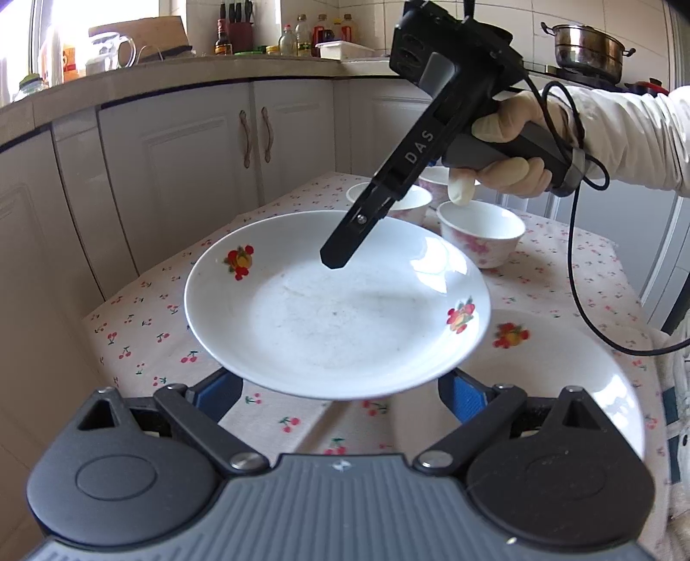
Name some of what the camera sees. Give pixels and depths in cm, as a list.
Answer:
- white plate (337,310): 19.1 cm
- table (142,319): 28.9 cm

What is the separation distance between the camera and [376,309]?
192 millimetres

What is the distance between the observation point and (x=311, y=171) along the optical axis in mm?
949

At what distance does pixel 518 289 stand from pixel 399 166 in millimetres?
242

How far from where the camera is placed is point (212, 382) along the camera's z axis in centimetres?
11.1

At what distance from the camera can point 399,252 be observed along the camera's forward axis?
0.716 feet

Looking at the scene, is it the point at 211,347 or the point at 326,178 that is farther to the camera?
the point at 326,178

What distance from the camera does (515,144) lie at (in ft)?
0.62

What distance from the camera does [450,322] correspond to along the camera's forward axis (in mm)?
170

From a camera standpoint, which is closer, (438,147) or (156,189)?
(438,147)

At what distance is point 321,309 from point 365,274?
0.142 feet

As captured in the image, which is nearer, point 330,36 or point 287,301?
point 287,301

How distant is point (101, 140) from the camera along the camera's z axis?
38.1cm

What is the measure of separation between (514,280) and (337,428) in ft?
0.86

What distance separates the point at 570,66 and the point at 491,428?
1.19 metres

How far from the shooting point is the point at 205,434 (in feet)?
0.22

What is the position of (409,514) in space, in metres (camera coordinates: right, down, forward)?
(0.012, 0.040, 0.046)

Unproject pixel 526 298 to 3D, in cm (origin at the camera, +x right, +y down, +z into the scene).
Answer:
(19.8, 1.0, 30.5)
